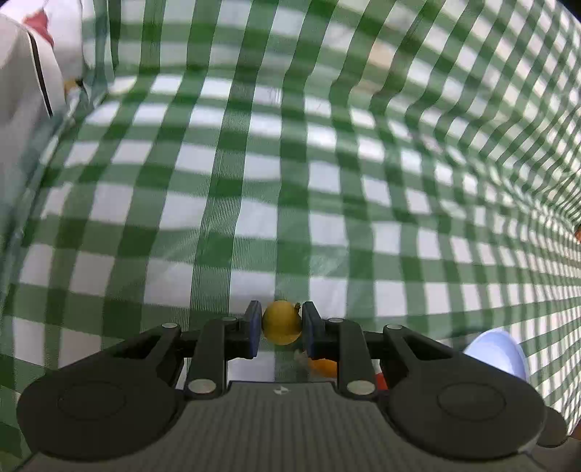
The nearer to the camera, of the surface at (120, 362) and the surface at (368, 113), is the surface at (120, 362).
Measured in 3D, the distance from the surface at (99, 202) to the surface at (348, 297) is 21.6cm.
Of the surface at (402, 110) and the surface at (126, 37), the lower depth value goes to the surface at (126, 37).
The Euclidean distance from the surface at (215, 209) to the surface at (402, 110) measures 30.5cm.
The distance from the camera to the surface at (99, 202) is 17.8cm.
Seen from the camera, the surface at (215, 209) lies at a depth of 20.7cm.
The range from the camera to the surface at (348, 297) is 21.2cm.
